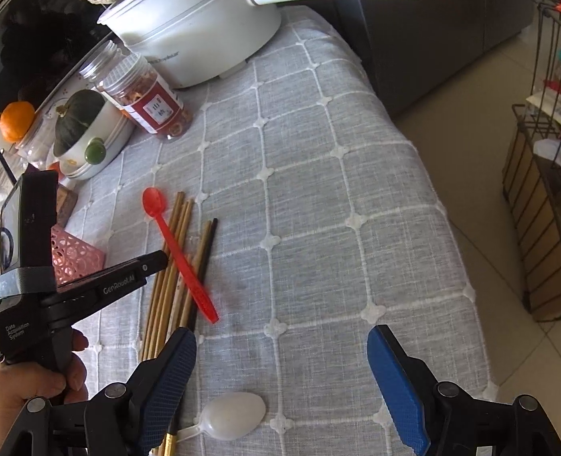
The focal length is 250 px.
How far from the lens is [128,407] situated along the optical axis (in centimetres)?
6.4

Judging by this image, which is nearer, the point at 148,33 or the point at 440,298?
the point at 440,298

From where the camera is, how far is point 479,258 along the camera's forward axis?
437 millimetres

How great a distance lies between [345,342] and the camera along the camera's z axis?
0.184 m

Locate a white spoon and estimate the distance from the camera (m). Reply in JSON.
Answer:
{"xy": [235, 413], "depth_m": 0.182}

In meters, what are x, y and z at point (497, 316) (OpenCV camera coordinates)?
(0.375, 0.145, 0.388)

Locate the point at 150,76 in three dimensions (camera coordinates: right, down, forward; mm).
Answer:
(-149, -177, 283)

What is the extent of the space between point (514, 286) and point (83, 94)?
783 mm

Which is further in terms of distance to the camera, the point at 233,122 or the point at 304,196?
the point at 233,122

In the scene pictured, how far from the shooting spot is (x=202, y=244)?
0.262m

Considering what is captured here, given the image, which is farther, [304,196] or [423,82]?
[423,82]

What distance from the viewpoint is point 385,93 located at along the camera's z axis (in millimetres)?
511

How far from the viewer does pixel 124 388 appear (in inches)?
2.69

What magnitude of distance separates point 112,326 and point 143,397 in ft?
0.843

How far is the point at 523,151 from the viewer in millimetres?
317

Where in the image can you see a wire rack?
(553, 219)

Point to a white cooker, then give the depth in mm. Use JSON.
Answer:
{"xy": [201, 27], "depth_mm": 292}

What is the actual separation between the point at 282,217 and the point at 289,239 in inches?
0.89

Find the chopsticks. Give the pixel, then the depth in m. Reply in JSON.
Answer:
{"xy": [171, 275], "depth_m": 0.259}

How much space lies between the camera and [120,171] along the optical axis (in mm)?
380

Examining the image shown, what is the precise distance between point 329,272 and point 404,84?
1.626ft
